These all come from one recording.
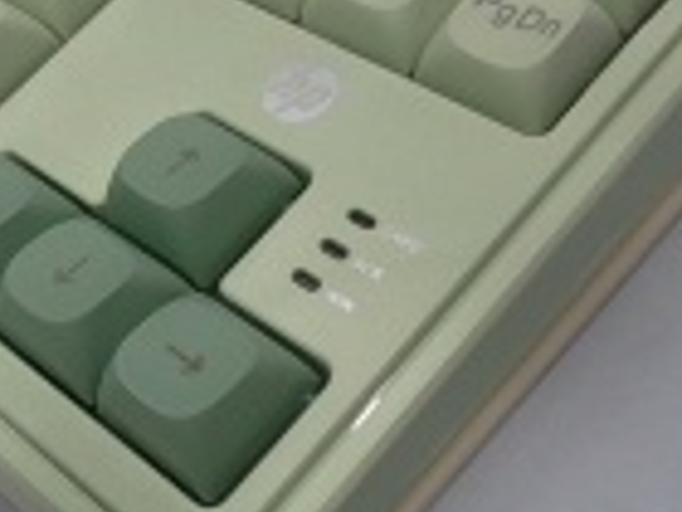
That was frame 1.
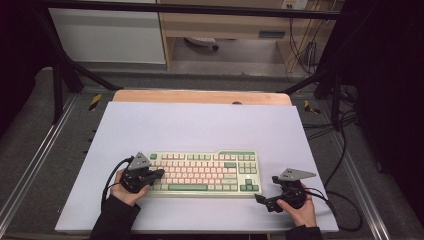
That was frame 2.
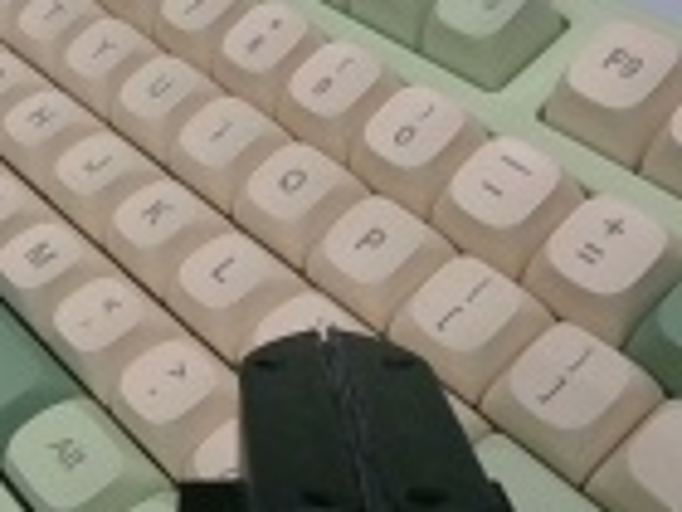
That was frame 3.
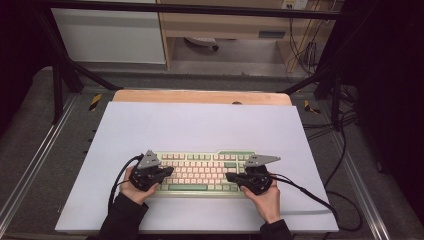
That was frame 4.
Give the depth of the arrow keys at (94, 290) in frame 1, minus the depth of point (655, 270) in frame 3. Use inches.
-1.4 in.
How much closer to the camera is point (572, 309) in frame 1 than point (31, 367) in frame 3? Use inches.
1.1 in.
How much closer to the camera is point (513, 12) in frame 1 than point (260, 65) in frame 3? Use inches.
2.4 in.
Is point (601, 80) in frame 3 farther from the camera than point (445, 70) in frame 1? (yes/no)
Yes.
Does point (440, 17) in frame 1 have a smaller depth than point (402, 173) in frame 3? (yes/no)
Yes.
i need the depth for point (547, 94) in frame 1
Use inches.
About 5.0 in.
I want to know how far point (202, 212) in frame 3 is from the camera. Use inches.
About 7.0 in.
